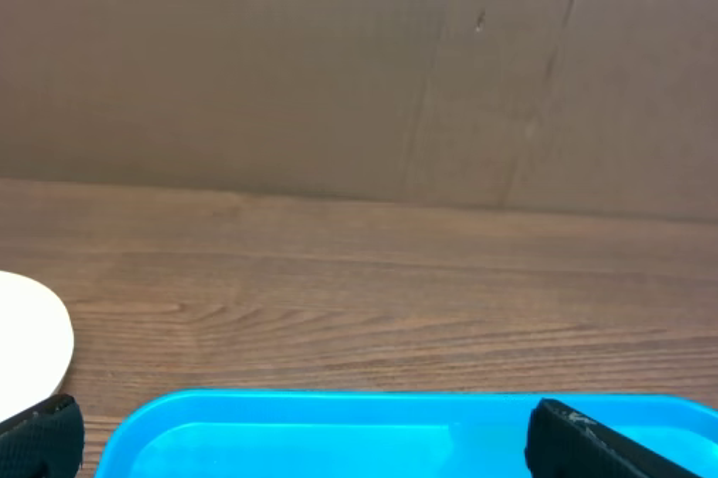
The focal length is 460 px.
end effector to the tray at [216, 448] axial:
12.8 cm
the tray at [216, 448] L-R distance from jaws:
5.4 cm left
